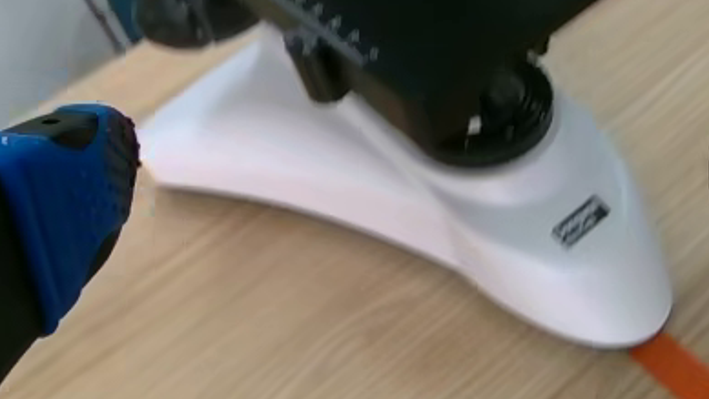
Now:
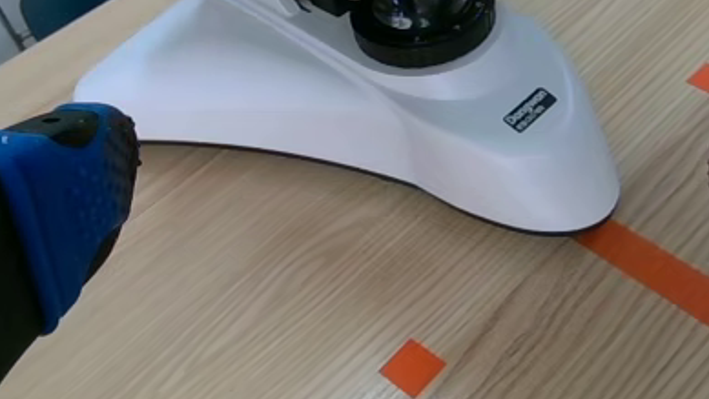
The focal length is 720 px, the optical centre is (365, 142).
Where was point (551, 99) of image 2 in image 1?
[604, 210]
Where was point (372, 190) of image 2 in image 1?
[419, 265]
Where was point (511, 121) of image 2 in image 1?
[561, 232]
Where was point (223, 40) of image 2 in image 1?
[278, 105]
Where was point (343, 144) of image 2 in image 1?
[391, 225]
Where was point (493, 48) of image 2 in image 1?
[548, 152]
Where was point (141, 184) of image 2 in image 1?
[195, 233]
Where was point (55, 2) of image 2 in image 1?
out of view
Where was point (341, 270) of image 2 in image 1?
[381, 352]
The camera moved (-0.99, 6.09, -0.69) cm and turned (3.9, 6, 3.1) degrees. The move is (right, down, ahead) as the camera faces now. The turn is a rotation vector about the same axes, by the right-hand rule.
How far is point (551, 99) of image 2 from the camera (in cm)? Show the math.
In image 1: (604, 210)
Lens distortion: small
Without the rotation = (604, 210) rotated by (-3.9, -6, -3.1) degrees = (529, 246)
Shift in y = 246 − 99 = 147 px
Pixels from centre = 246 − 142 = 104 px
Depth = (focal length × move down − pixels from centre × move ahead) ÷ shift = (720 × 6.09 − 104 × (-0.69)) ÷ 147 = (4384.8 − (-71.76)) ÷ 147 = 4456.56 ÷ 147 = 30.3 cm
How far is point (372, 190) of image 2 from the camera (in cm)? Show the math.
In image 1: (419, 265)
Lens distortion: small
Without the rotation = (419, 265) rotated by (-3.9, -6, -3.1) degrees = (352, 315)
Shift in y = 315 − 190 = 125 px
Pixels from centre = 315 − 142 = 173 px
Depth = (focal length × move down − pixels from centre × move ahead) ÷ shift = (720 × 6.09 − 173 × (-0.69)) ÷ 125 = (4384.8 − (-119.37)) ÷ 125 = 4504.17 ÷ 125 = 36.0 cm
